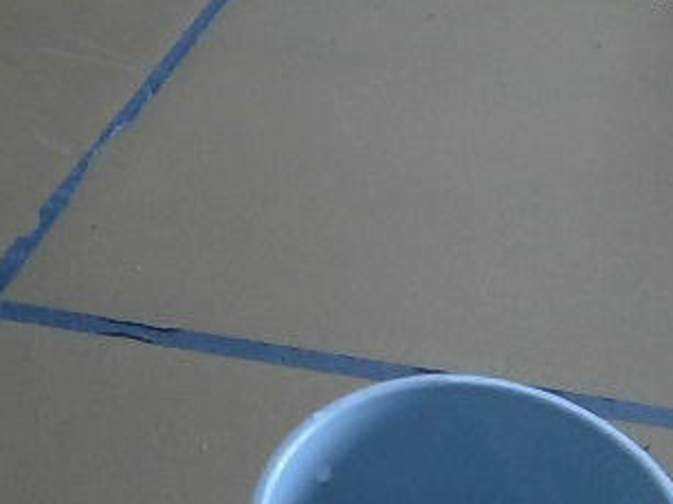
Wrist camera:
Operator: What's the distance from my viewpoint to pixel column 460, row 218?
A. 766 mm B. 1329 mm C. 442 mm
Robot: C
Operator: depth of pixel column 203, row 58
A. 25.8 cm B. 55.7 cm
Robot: B
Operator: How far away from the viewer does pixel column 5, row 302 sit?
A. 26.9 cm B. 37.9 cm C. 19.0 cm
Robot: B
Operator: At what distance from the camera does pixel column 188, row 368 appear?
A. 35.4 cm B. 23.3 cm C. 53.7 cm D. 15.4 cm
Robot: A
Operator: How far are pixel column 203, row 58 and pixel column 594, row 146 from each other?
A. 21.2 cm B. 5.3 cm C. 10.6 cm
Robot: A
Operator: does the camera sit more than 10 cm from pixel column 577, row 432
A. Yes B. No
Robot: A
